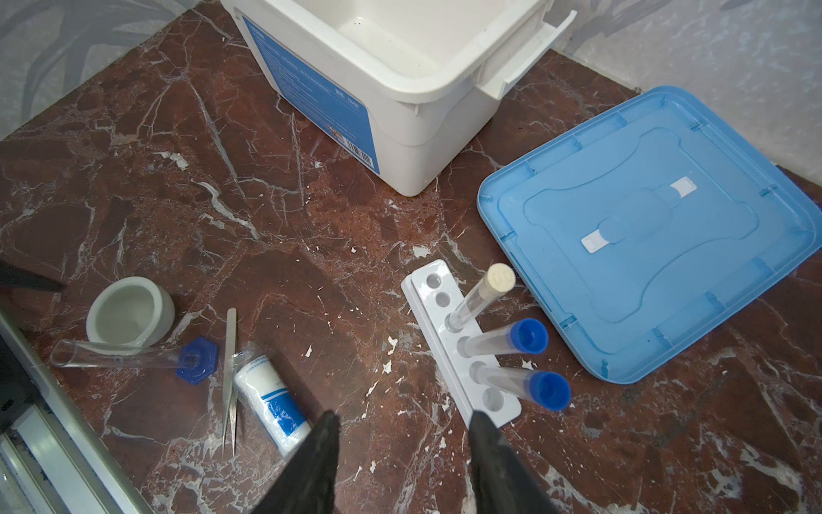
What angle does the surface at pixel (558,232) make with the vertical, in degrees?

89

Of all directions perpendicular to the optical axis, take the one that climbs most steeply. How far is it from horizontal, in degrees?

20

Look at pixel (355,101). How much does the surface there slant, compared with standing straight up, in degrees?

6

